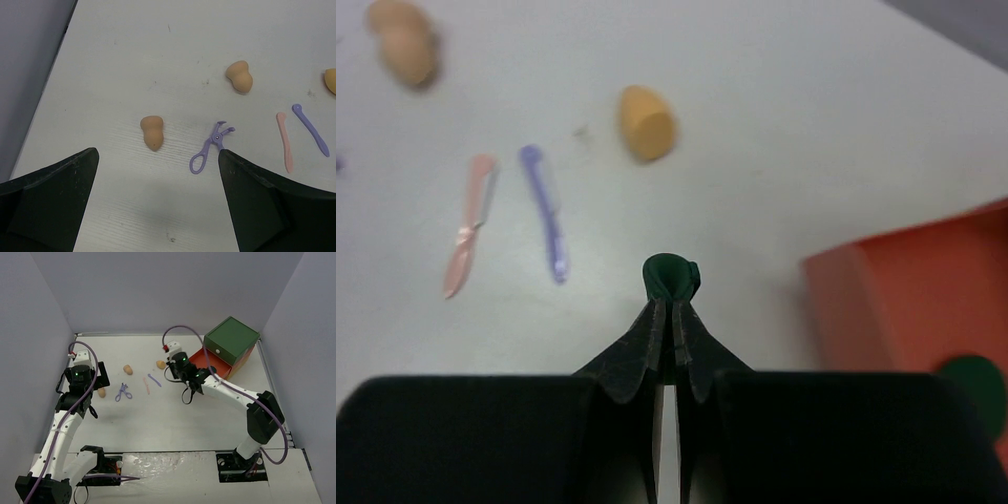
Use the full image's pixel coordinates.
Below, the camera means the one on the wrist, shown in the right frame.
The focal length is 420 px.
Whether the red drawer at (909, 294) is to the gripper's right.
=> yep
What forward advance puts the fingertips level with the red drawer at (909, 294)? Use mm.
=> About 64 millimetres, forward only.
